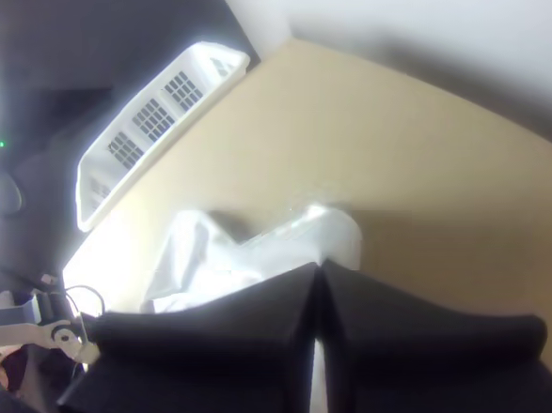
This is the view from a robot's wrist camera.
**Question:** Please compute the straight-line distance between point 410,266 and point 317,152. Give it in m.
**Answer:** Roughly 0.213m.

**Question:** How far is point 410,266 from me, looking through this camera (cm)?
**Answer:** Depth: 31.9cm.

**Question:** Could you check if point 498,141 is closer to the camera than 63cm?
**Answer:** yes

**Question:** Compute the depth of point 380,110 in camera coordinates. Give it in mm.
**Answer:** I'd estimate 441mm.

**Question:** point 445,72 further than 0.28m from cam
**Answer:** yes

